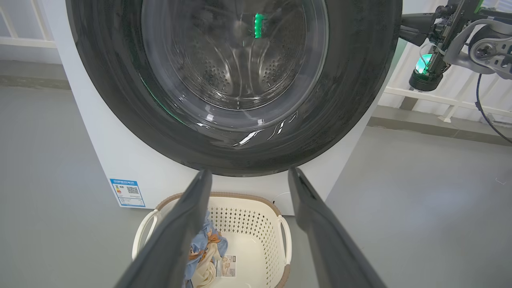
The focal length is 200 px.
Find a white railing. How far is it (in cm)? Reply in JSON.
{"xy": [440, 102], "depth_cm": 120.4}
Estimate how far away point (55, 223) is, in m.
0.47
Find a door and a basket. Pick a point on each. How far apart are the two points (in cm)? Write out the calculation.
Door: at (352, 100), depth ≈ 31.7 cm
Basket: at (256, 216), depth ≈ 48.9 cm
Gap in the image plane ≈ 29.7 cm
Depth gap = 48.9 - 31.7 = 17.2 cm
Straight-line distance = √(gap in the image plane² + depth gap²) = √(29.7² + 17.2²) = 34.3 cm
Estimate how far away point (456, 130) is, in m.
1.17
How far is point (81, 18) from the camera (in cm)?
25.6
